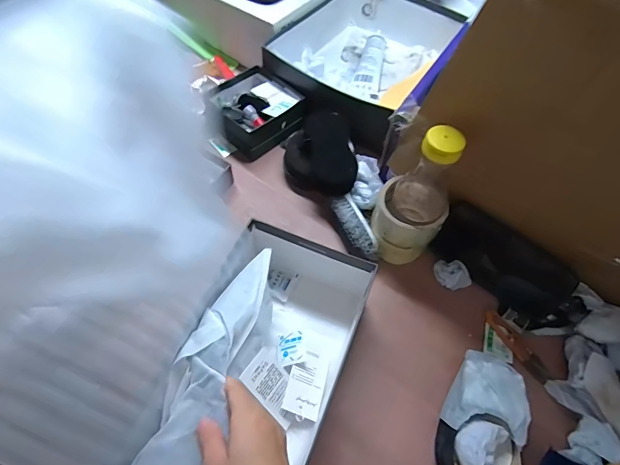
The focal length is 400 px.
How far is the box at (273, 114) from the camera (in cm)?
65.2
